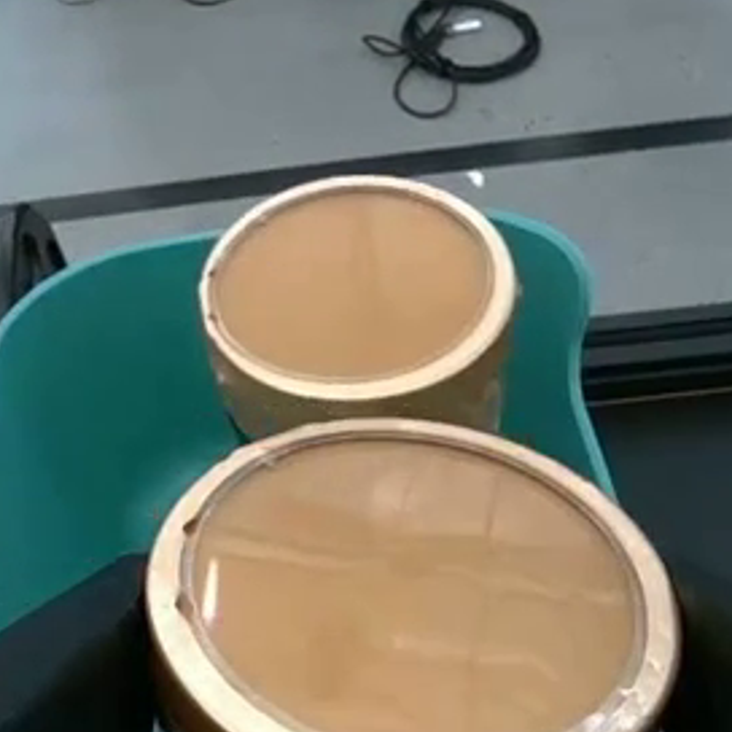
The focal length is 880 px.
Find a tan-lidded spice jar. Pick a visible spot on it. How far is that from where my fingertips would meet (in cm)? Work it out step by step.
Where the fingertips would meet: at (397, 606), depth ≈ 11.0 cm
Tan-lidded spice jar: at (413, 620), depth ≈ 8.9 cm
Ahead = object depth - fingertip depth = 8.9 - 11.0 = -2.1 cm
Right of the fingertips ≈ 0.0 cm
Down from the fingertips ≈ -0.2 cm
Distance = √(ahead² + right² + down²) = √((-2.1)² + 0.0² + (-0.2)²) = 2.1 cm
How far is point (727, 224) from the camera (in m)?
1.461
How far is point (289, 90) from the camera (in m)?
1.799
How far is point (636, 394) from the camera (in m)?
0.276
